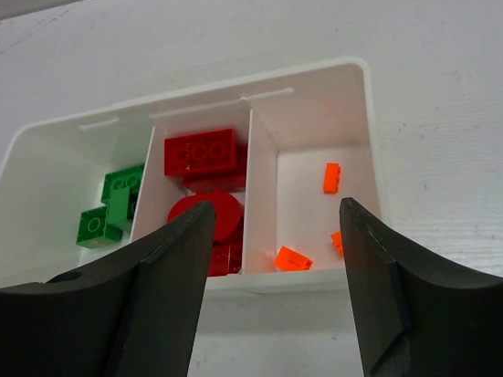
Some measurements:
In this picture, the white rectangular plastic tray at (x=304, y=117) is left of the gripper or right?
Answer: With respect to the fingers, the white rectangular plastic tray at (x=304, y=117) is located on the right.
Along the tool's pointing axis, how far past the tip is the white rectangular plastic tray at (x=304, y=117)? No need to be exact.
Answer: The forward offset of the white rectangular plastic tray at (x=304, y=117) from the gripper's fingertips along the approach axis is 13 centimetres.
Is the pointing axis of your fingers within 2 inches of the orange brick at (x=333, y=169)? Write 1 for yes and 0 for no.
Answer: 0
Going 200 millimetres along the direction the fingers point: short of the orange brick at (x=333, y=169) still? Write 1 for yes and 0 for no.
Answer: 0
